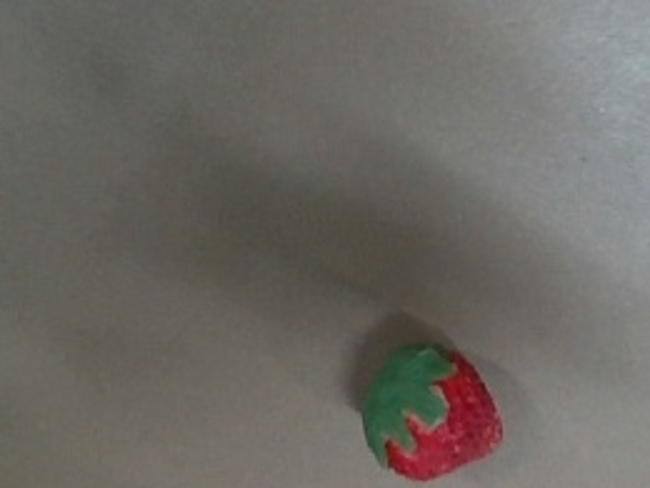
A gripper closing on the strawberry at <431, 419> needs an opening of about 3.0 centimeters.
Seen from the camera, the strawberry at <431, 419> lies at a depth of 22.2 centimeters.
